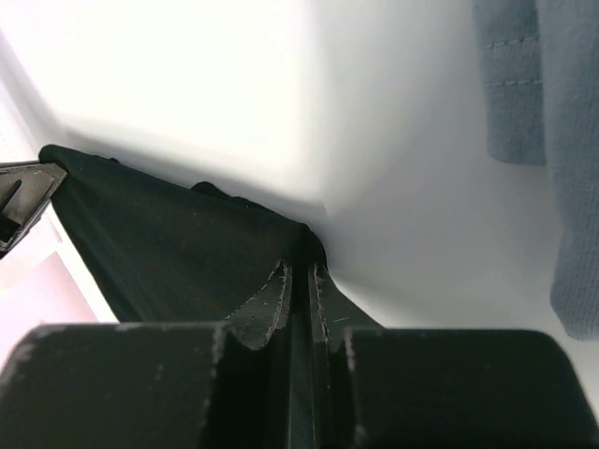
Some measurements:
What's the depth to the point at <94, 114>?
Roughly 23.0 centimetres
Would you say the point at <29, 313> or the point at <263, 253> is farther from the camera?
The point at <29, 313>
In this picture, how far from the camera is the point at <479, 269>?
Roughly 9.8 centimetres
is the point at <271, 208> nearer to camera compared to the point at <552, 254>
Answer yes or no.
No
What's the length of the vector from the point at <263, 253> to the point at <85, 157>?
Roughly 19.0 centimetres
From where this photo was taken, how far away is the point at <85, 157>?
Roughly 26.6 centimetres
